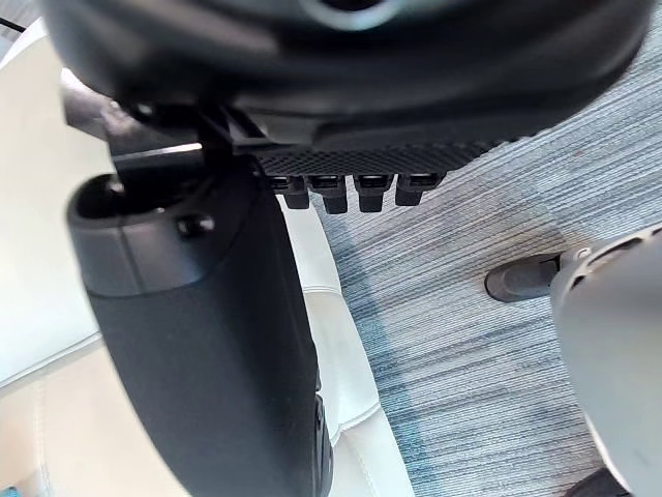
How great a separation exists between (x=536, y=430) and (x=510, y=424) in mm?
41

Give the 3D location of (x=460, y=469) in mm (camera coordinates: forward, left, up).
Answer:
(569, -226, -398)

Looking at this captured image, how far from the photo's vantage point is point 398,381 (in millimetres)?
616

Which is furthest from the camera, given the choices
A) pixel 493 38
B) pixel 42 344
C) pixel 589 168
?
pixel 589 168

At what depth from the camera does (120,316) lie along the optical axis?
4.7cm

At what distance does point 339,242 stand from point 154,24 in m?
0.629

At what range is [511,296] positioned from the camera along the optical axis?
51.7cm

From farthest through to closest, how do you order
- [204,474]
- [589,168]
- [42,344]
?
1. [589,168]
2. [42,344]
3. [204,474]

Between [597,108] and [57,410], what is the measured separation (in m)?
0.863

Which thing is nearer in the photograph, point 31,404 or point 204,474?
point 204,474

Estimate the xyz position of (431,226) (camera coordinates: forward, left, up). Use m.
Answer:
(0.579, -0.175, 0.048)

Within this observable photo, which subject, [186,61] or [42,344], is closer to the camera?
[186,61]

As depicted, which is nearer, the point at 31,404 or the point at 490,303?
the point at 31,404

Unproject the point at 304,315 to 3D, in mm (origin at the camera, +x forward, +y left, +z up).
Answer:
(78, 8, -16)

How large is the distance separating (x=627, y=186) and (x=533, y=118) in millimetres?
601

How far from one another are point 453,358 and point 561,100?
61.6cm

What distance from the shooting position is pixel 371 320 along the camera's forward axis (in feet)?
2.105

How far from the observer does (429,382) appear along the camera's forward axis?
59.8 centimetres

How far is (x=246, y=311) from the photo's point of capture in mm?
53

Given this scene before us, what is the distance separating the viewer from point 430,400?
596mm

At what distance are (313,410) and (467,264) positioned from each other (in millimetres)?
546

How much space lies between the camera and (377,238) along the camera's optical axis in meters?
0.631

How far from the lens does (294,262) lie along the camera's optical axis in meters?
0.072
